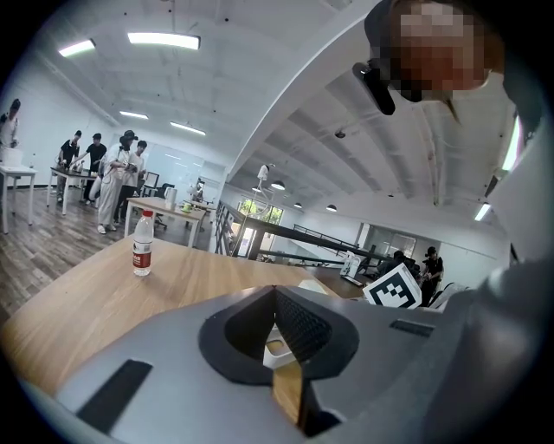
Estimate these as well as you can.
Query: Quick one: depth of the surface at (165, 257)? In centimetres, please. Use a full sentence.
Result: The surface at (165, 257) has a depth from the camera of 47.7 centimetres.
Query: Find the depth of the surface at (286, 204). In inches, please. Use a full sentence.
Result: Seen from the camera, the surface at (286, 204) lies at a depth of 231.2 inches.
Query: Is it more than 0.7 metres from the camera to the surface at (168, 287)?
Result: No
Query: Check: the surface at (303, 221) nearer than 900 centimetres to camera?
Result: Yes
